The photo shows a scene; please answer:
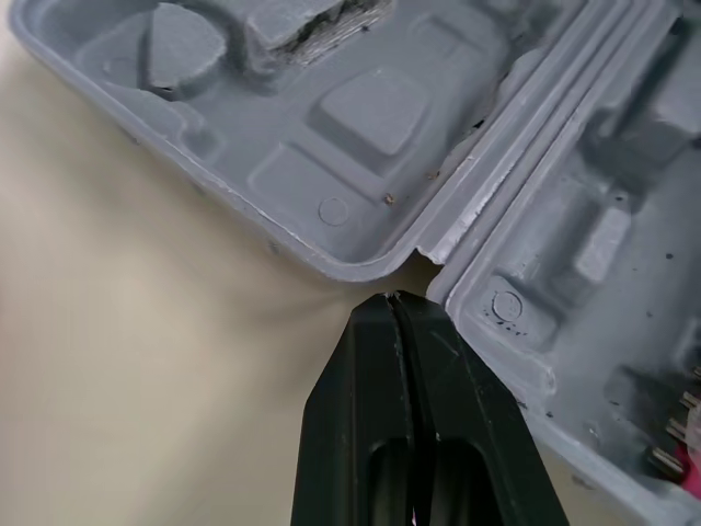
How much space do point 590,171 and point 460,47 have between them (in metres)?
0.06

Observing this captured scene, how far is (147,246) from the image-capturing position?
11.1 cm

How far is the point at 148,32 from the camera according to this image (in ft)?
0.39

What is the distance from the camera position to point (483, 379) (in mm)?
65

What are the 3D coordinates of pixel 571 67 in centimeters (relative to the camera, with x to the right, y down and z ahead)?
(6.0, -5.4, 11.8)

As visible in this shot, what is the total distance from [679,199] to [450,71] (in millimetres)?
75

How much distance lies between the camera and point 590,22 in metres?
0.12

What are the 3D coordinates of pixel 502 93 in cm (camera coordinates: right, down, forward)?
(3.8, -4.5, 11.1)

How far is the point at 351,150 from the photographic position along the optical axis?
0.12 meters

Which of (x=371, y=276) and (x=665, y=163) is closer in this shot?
(x=371, y=276)

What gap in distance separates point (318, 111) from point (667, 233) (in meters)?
0.10

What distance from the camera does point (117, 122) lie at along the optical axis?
3.94 inches

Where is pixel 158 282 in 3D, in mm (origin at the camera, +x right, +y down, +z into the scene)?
(-50, 4, 110)

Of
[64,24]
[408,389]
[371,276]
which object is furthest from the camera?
[64,24]

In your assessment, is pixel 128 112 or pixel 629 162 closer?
pixel 128 112

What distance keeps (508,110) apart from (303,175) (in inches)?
2.15

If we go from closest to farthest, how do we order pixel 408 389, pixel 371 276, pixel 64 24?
pixel 408 389 < pixel 371 276 < pixel 64 24

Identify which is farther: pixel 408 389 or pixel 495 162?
pixel 495 162

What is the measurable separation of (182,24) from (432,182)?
81 millimetres

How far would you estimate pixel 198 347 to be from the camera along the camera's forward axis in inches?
4.19

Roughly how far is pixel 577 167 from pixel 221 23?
0.11 meters

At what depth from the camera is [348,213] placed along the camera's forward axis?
0.362ft

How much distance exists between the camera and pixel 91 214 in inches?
4.43
